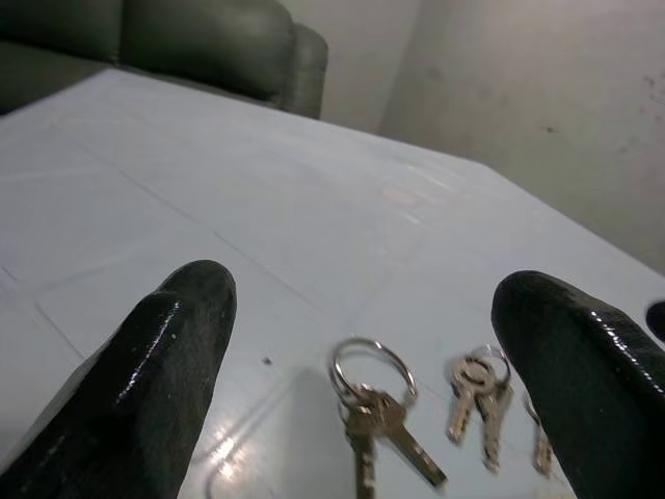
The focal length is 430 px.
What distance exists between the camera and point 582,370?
7.2cm

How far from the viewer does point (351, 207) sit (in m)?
0.411

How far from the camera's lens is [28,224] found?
0.728ft

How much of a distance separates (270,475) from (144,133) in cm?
38.9

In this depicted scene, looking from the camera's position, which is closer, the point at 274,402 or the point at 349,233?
the point at 274,402

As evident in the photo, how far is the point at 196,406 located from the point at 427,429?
127mm

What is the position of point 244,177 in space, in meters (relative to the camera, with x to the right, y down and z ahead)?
(-0.091, -0.067, 0.398)

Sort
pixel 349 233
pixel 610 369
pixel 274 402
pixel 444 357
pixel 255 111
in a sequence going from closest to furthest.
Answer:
pixel 610 369 → pixel 274 402 → pixel 444 357 → pixel 349 233 → pixel 255 111

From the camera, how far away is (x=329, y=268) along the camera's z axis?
11.01 inches

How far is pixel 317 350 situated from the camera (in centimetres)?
19.9

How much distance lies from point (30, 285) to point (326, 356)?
0.444ft

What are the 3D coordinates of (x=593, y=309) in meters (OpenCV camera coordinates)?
(0.046, 0.011, 0.076)

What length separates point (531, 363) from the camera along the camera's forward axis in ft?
0.289

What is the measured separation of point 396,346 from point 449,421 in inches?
1.88

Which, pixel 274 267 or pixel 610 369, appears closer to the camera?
pixel 610 369

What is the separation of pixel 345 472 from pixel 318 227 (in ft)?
0.711

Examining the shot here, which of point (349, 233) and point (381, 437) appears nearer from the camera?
point (381, 437)

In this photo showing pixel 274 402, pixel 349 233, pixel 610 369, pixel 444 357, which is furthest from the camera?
pixel 349 233

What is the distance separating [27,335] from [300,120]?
0.651 m

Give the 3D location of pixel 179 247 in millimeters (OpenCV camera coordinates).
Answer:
(-95, 0, 246)

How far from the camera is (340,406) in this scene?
172 millimetres

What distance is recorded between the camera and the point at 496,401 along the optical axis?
0.201m

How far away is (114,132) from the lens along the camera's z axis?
15.71 inches
